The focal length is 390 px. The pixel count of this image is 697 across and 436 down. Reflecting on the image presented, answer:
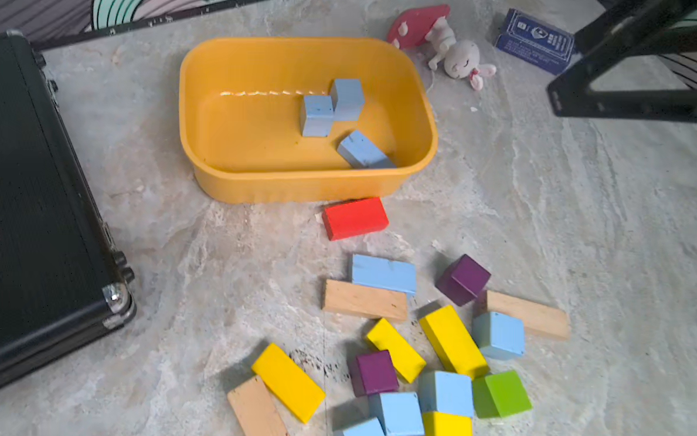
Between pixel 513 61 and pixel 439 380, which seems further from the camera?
pixel 513 61

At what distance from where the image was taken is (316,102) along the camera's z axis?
0.435 meters

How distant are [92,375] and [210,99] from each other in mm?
294

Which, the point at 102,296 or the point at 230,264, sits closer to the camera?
the point at 102,296

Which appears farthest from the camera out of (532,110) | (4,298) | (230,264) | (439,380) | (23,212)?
(532,110)

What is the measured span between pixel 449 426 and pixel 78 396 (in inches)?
11.66

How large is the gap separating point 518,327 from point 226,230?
275 millimetres

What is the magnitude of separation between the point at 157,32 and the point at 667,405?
646 mm

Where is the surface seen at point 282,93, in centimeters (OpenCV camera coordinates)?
(-8.2, -13.7, 46.4)

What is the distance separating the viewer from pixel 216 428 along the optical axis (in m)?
0.298

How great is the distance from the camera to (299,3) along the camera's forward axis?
1.826 feet

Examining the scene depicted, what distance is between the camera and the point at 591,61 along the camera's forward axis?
188mm

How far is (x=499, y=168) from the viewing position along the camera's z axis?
0.507 m

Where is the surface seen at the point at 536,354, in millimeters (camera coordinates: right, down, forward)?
(166, 119, 411)

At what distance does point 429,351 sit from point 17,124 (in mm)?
414

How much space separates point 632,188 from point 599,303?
159 mm

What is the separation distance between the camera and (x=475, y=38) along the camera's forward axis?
23.87 inches

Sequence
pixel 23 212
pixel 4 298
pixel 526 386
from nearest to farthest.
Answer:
pixel 4 298 → pixel 23 212 → pixel 526 386

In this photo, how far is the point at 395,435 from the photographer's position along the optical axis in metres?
0.312

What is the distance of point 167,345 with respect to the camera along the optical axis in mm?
313

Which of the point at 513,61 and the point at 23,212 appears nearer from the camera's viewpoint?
the point at 23,212

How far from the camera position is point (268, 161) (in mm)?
421

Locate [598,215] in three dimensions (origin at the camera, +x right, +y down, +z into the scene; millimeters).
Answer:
(263, -1, 511)
